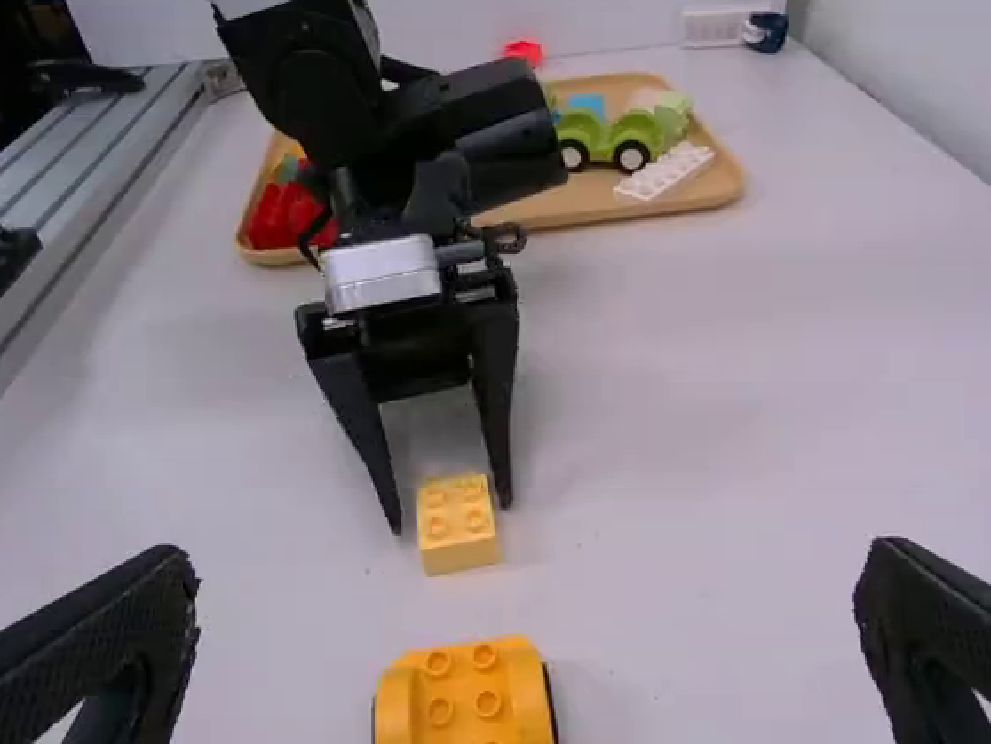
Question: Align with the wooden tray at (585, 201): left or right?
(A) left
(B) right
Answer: (B)

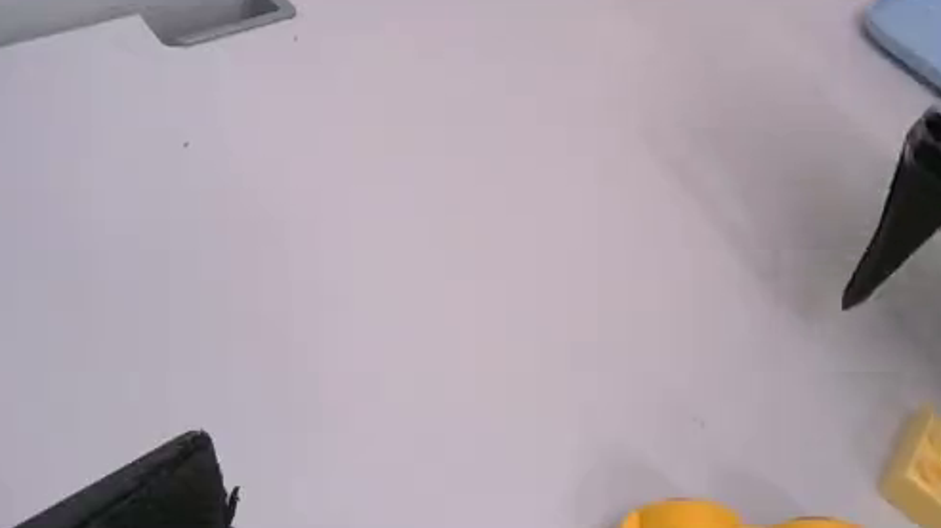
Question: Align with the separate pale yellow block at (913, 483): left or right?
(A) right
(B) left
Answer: (A)

